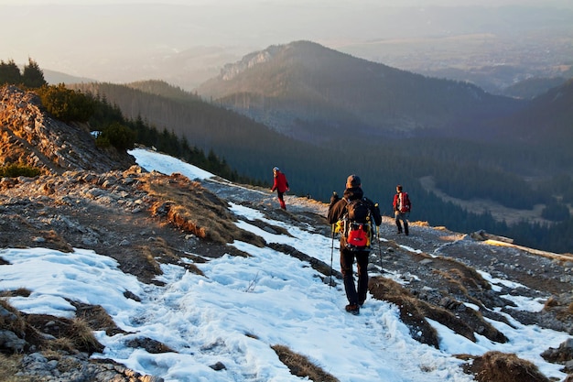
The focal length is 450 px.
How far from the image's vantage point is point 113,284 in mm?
8719

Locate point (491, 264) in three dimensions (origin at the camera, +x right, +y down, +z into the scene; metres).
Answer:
(9.26, 3.31, 20.45)

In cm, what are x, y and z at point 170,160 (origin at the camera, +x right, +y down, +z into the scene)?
(-1161, -303, 4531)

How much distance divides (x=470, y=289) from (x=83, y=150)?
2374 centimetres

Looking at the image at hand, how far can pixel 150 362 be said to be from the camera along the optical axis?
244 inches

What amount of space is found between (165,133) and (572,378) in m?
77.7

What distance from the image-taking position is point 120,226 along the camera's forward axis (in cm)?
1330

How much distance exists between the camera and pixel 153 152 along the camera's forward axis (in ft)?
155

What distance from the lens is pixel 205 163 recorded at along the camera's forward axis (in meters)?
76.6

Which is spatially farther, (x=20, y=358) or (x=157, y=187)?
(x=157, y=187)

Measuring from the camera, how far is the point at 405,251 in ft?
65.0

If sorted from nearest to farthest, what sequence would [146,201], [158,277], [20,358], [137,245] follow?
1. [20,358]
2. [158,277]
3. [137,245]
4. [146,201]

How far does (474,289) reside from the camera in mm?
15375

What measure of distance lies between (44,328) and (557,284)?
18.3m

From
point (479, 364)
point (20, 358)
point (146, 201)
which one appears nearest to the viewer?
point (20, 358)

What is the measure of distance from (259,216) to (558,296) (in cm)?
1259

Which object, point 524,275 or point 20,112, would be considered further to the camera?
point 20,112

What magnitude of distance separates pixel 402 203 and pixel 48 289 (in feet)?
59.3

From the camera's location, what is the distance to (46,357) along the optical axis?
5.58 m

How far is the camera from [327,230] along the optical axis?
2239 cm

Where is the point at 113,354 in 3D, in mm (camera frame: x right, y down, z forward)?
(-2403, 2257, 6262)

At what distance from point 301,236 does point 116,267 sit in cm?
1067
